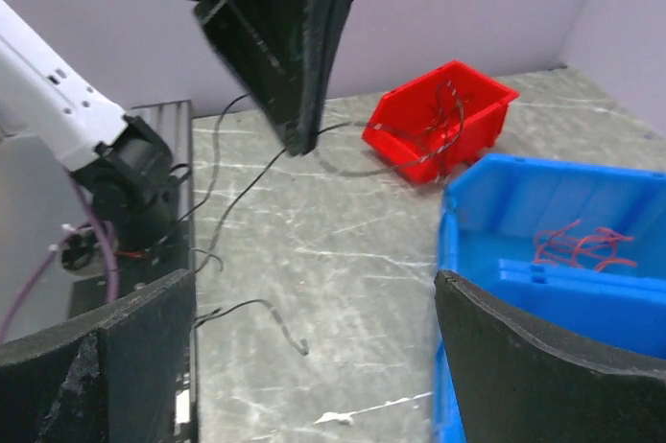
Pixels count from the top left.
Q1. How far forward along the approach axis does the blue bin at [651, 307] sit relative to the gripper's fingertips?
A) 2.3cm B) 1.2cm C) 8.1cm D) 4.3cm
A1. C

